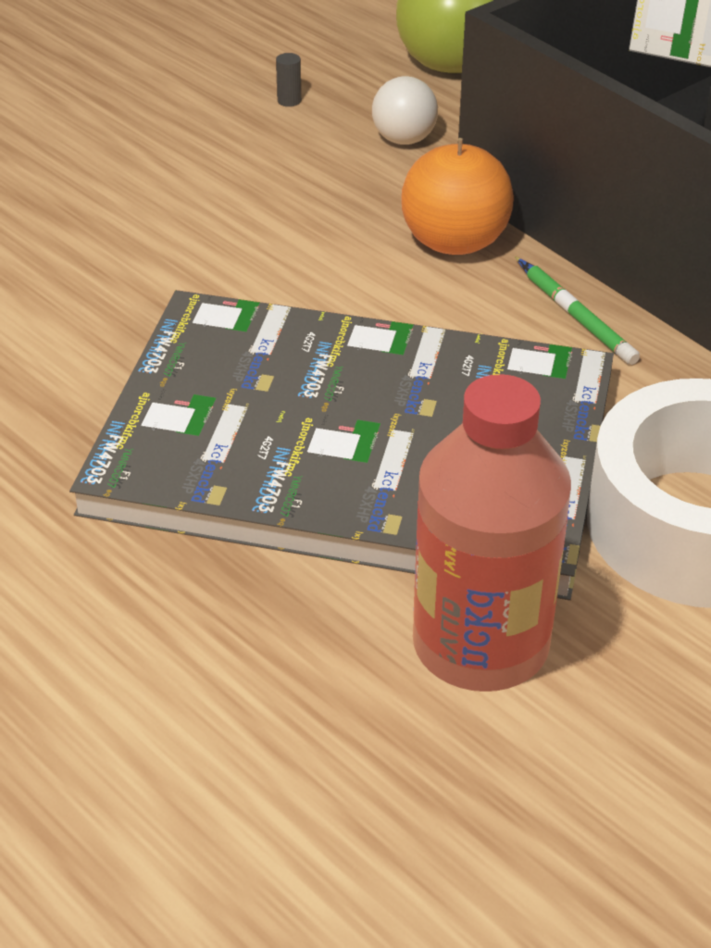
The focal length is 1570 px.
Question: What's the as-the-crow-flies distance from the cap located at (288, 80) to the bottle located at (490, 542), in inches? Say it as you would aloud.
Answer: twenty inches

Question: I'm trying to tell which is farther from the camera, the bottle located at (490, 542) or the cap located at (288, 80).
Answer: the cap

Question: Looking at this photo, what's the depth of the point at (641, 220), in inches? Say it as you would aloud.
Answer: thirty-four inches

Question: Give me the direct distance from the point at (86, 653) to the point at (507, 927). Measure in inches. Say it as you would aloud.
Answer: nine inches

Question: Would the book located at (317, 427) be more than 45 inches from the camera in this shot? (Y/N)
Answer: N

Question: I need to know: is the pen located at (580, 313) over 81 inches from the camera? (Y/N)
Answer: N

